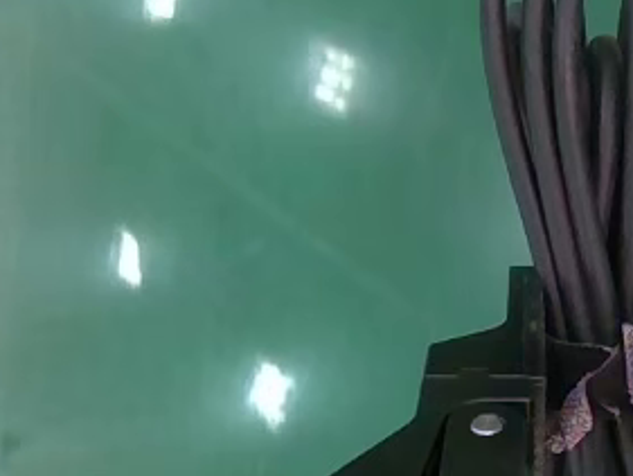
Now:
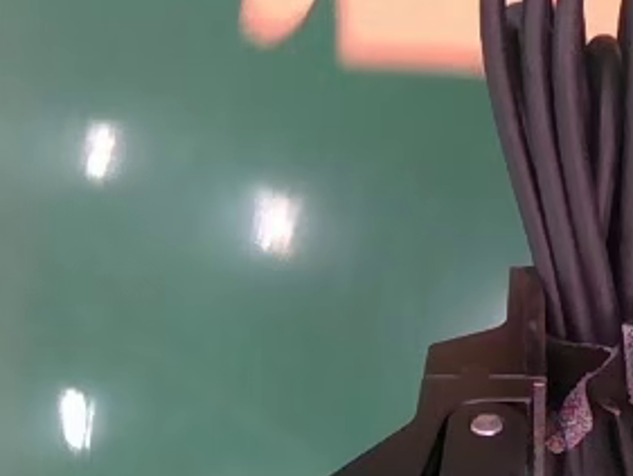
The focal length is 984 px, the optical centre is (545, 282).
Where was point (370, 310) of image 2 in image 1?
hidden
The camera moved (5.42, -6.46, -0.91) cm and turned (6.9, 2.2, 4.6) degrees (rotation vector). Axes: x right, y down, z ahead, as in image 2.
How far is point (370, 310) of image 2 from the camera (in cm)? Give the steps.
In image 1: hidden, so can't triangulate
Depth ≈ 49.9 cm
